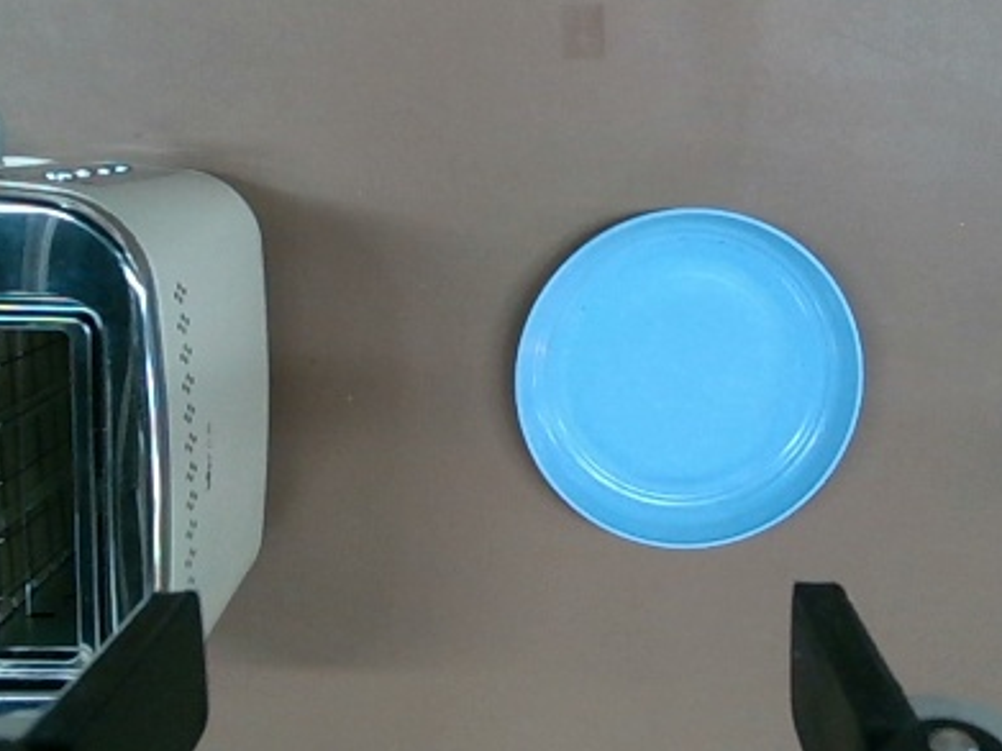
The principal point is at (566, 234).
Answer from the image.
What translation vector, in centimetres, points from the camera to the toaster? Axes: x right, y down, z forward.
[-19.0, 2.6, 38.4]
